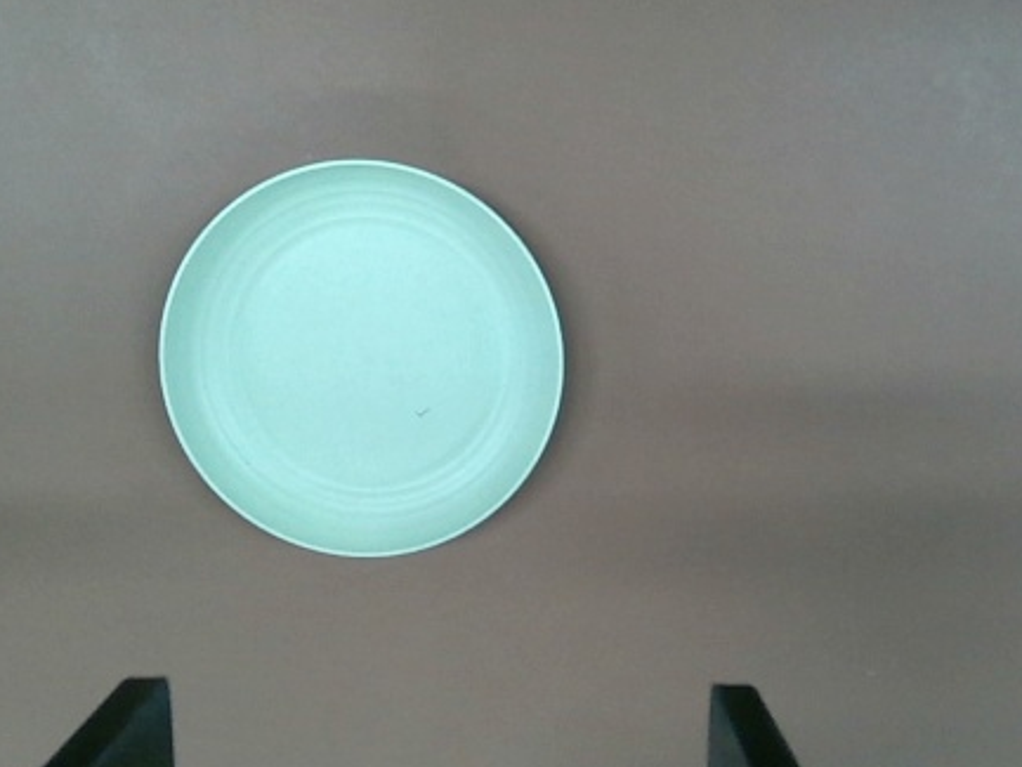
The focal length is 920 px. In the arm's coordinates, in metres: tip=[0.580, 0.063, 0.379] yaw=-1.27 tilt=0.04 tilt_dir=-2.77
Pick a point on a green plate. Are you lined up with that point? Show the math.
Green plate: pixel (359, 357)
Spot straight below the gripper: (481, 375)
Offset right in the image: about -0.071 m
Offset up in the image: about 0.011 m
Image right, in the arm's axes = (cos(yaw), sin(yaw)) = (cos(-1.27), sin(-1.27)) = (0.296, -0.955)
Image up, in the arm's axes = (-sin(yaw), cos(yaw)) = (0.955, 0.296)
Move = offset right * image right + offset up * image up = -0.071 * (0.296, -0.955) + 0.011 * (0.955, 0.296) = (-0.011, 0.071) m
Target = tip + move = (0.580, 0.063) + (-0.011, 0.071) = (0.569, 0.134) m
Length of the move = sqrt((-0.011)^2 + 0.071^2) = 0.072 m
Lined up (within 0.02 m)? 0.072 >= 0.02, so no
